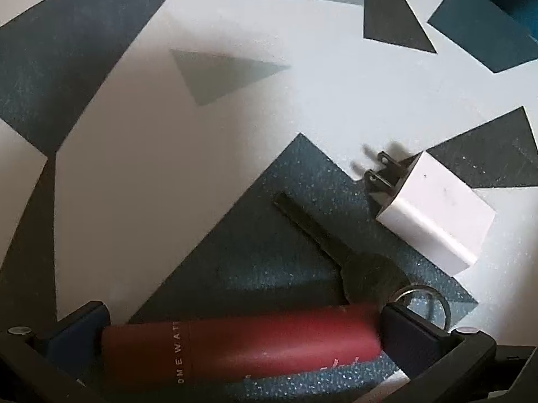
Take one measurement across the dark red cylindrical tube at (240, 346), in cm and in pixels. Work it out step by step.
True size ~ 2.0 cm
Opposite edges: (238, 316), (243, 378)
Apparent size = sqrt((243 - 238)**2 + (378 - 316)**2) = 62 px
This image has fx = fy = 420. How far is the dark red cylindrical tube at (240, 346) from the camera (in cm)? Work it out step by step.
Distance from the camera = focal length * true size / apparent size = 420 * 2.0 / 62 = 13.5 cm
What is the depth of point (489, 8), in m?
0.287
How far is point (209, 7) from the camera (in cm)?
23.0
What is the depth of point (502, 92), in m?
0.237
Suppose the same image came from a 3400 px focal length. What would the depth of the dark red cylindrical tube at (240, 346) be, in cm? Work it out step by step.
Distance from the camera = focal length * true size / apparent size = 3400 * 2.0 / 62 = 109.7 cm
